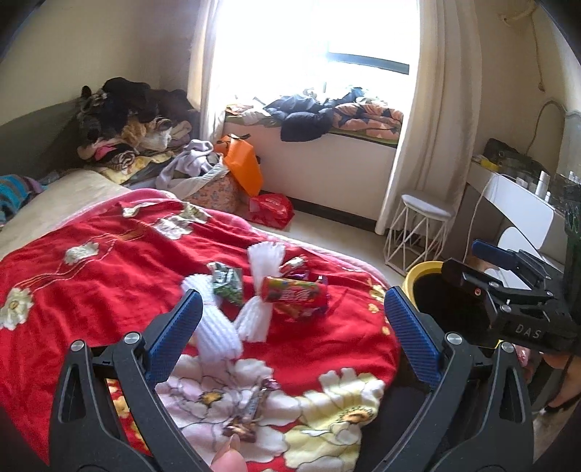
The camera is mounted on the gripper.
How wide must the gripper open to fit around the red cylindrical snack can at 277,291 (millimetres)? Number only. 33
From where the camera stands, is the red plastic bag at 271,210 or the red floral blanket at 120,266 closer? red floral blanket
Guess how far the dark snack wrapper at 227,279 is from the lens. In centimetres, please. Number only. 31.5
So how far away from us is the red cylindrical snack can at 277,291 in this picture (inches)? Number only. 10.8
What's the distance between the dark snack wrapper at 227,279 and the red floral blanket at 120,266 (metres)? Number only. 0.231
